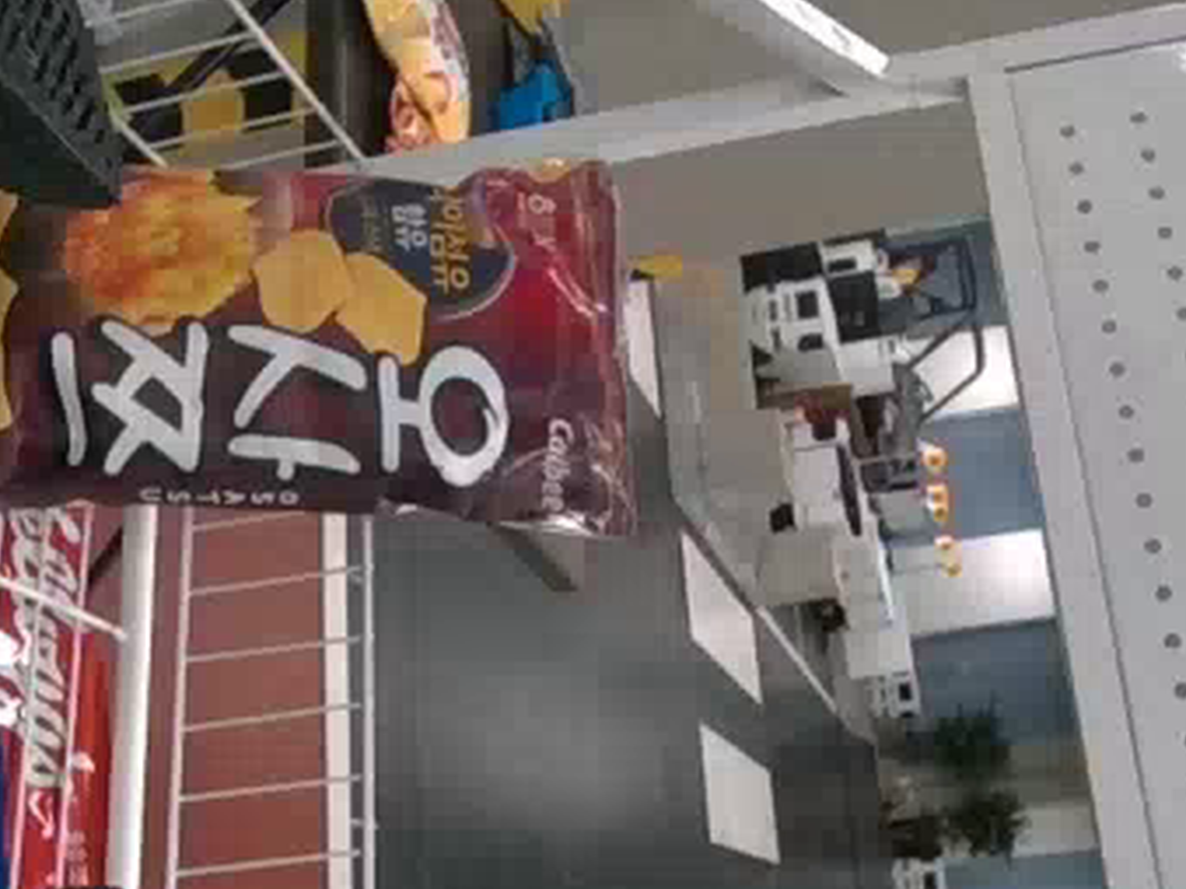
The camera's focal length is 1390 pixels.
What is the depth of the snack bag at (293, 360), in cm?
51.1
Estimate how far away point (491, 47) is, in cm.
181.6
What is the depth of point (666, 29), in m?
2.160
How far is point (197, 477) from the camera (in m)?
0.468
